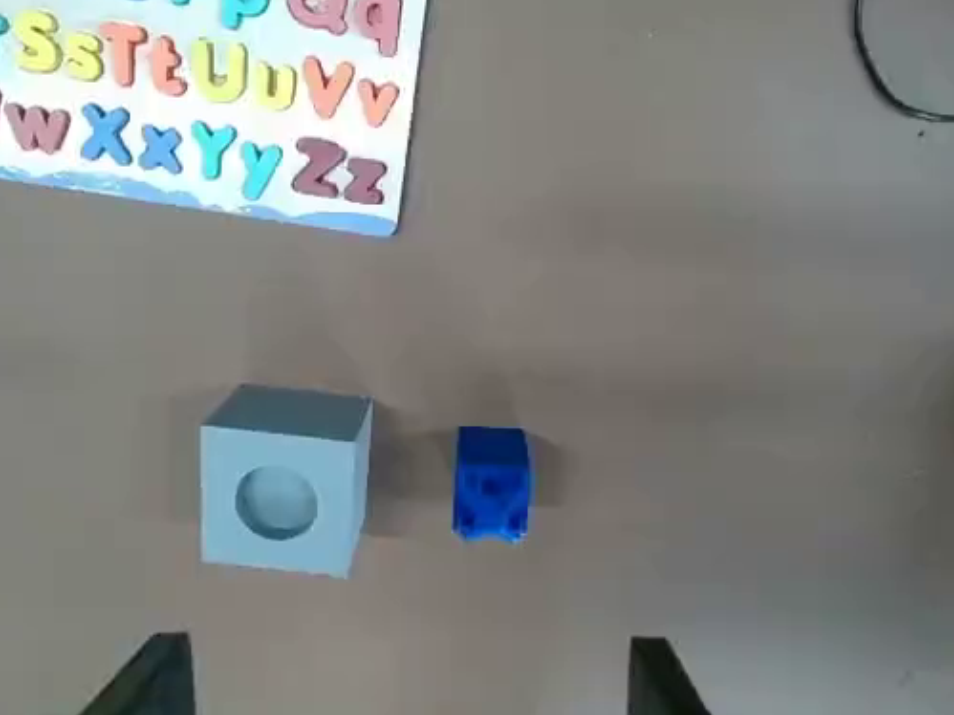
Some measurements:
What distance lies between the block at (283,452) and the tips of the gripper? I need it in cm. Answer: 29.1 cm in a straight line.
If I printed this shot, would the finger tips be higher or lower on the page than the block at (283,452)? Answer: The finger tips are lower in the shot.
